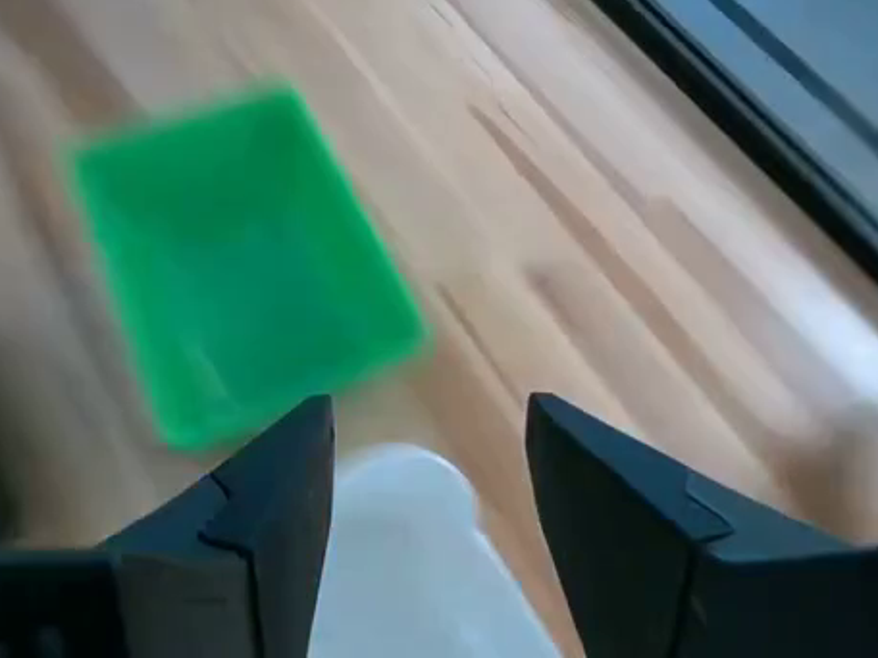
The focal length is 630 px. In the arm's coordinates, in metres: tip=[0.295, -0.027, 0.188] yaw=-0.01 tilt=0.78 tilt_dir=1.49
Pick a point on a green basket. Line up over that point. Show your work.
Green basket: pixel (266, 304)
Spot straight below the gripper: (370, 526)
Offset right in the image: about -0.056 m
Offset up in the image: about 0.110 m
Image right, in the arm's axes = (cos(yaw), sin(yaw)) = (cos(-0.01), sin(-0.01)) = (1.000, -0.010)
Image up, in the arm's axes = (-sin(yaw), cos(yaw)) = (0.010, 1.000)
Move = offset right * image right + offset up * image up = -0.056 * (1.000, -0.010) + 0.110 * (0.010, 1.000) = (-0.055, 0.111) m
New position = tip + move = (0.295, -0.027) + (-0.055, 0.111) = (0.240, 0.084) m
Distance to move = sqrt((-0.055)^2 + 0.111^2) = 0.124 m
Lined up already (within 0.02 m)? 0.124 >= 0.02, so no
